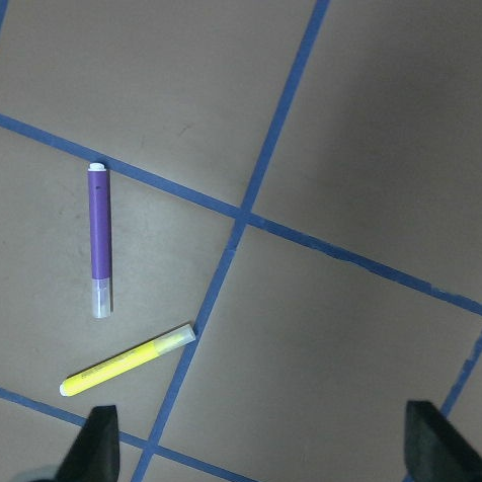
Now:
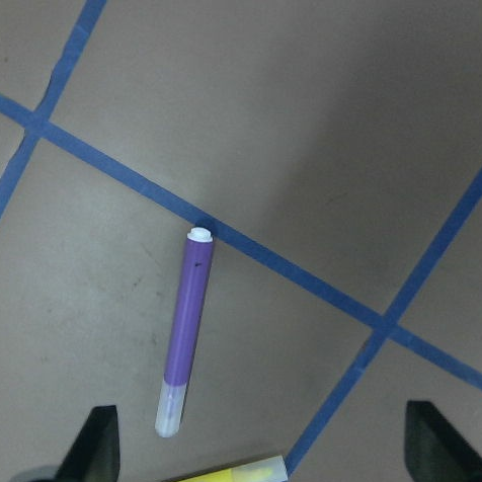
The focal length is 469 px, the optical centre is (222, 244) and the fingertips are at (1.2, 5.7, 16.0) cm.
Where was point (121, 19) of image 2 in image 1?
[16, 28]
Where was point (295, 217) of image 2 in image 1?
[161, 146]
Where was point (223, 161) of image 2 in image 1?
[104, 114]
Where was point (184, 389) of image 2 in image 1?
[108, 282]
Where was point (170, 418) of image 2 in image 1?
[102, 305]
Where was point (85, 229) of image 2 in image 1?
[18, 178]
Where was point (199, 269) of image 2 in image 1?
[99, 191]
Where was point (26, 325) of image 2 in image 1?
out of view
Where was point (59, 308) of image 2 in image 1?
[10, 239]
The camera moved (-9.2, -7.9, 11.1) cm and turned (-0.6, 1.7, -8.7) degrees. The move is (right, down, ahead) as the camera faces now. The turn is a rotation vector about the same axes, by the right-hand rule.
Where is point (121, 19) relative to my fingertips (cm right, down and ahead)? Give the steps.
Same point in image 1: (16, 28)
Lens distortion: small
With the camera's turn undone = (16, 28) rotated by (0.6, -1.7, 8.7) degrees = (34, -11)
Disparity in x = 34 − 121 = -87 px
Pixels from centre = 34 − 222 = -188 px
Depth = (focal length × move right − pixels from centre × move ahead) / disparity = (469 × (-9.2) − (-188) × 11.1) / (-87) = (-4314.8 − (-2086.8)) / (-87) = -2228 / (-87) = 25.6 cm
Right of the camera = (x − centre x) × depth / focal length = (121 − 222) × 25.6 / 469 = -5.5 cm
Down from the camera = (y − centre y) × depth / focal length = (19 − 244) × 25.6 / 469 = -12.3 cm
From the fingertips = (right, down, depth) − fingertips = (-5.5, -12.3, 25.6) − (1.2, 5.7, 16.0) = (-6.7, -18.0, 9.6) cm
Between the fingers? no
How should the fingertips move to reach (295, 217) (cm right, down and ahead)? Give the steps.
Same point in image 1: (161, 146)
Lens distortion: small
With the camera's turn undone = (161, 146) rotated by (0.6, -1.7, 8.7) degrees = (163, 131)
Disparity in x = 163 − 295 = -132 px
Pixels from centre = 163 − 222 = -59 px
Depth = (focal length × move right − pixels from centre × move ahead) / disparity = (469 × (-9.2) − (-59) × 11.1) / (-132) = (-4314.8 − (-654.9)) / (-132) = -3659.9 / (-132) = 27.7 cm
Right of the camera = (x − centre x) × depth / focal length = (295 − 222) × 27.7 / 469 = 4.3 cm
Down from the camera = (y − centre y) × depth / focal length = (217 − 244) × 27.7 / 469 = -1.6 cm
From the fingertips = (right, down, depth) − fingertips = (4.3, -1.6, 27.7) − (1.2, 5.7, 16.0) = (3.1, -7.3, 11.7) cm
Between the fingers? no
